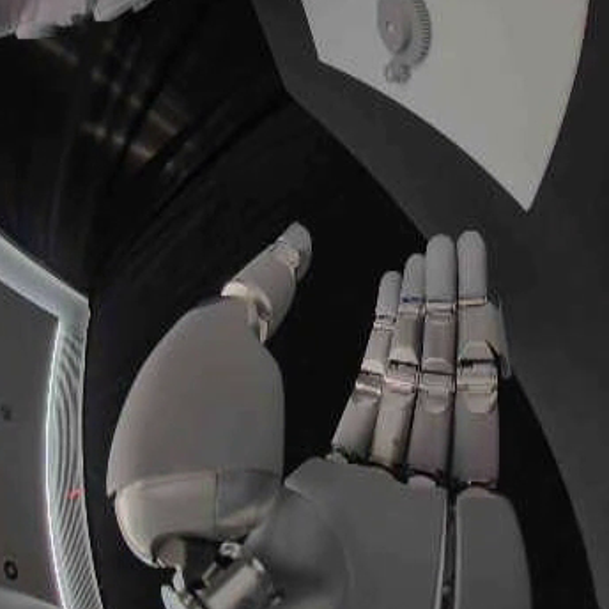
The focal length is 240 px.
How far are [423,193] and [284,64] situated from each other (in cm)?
48.2

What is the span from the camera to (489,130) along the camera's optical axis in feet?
0.427

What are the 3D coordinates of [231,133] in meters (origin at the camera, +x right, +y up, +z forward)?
(-0.404, 0.746, 1.183)

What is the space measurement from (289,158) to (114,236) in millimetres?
1108

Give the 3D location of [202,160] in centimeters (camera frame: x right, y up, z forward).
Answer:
(-56.6, 64.3, 120.9)

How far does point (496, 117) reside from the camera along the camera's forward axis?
0.118m

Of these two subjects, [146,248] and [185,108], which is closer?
[185,108]

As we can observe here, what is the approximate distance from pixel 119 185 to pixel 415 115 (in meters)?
1.455

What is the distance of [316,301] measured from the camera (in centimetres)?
79.6

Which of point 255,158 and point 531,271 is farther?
point 255,158

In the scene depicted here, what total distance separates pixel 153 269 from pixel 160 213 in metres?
0.316

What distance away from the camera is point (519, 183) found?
0.126 metres

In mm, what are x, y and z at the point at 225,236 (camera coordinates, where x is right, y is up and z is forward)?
(-338, 235, 1006)

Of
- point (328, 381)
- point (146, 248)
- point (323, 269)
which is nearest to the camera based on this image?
point (328, 381)

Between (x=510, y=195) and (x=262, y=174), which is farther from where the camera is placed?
(x=262, y=174)

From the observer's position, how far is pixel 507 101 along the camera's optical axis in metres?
0.103

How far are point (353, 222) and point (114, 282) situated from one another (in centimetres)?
138.5

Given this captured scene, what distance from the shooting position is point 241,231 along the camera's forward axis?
98.4cm

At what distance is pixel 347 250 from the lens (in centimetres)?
82.1

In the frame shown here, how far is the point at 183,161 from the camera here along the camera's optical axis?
3.824 ft

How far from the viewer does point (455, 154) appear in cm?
18.6

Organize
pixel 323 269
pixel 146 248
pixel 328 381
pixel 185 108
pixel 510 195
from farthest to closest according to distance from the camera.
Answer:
pixel 146 248 > pixel 185 108 > pixel 323 269 > pixel 328 381 > pixel 510 195

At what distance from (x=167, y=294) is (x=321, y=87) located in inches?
37.41
